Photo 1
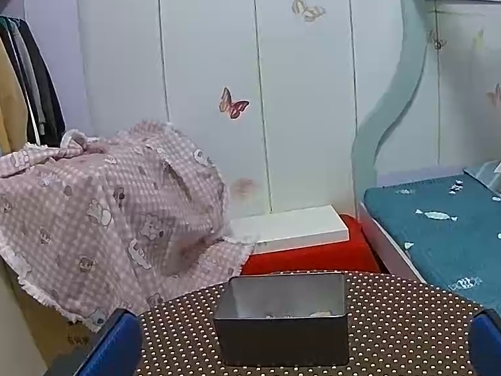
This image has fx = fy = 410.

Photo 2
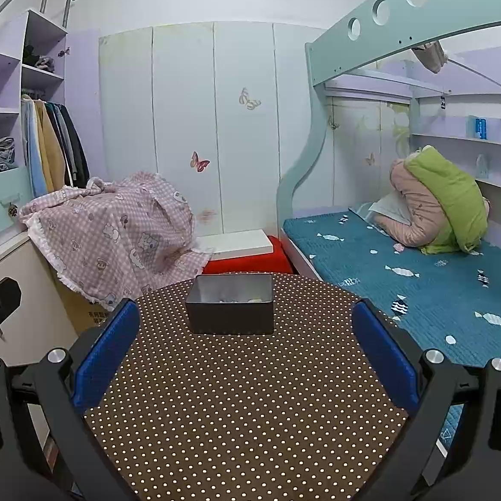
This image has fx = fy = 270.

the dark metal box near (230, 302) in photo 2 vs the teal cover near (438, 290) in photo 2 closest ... The dark metal box.
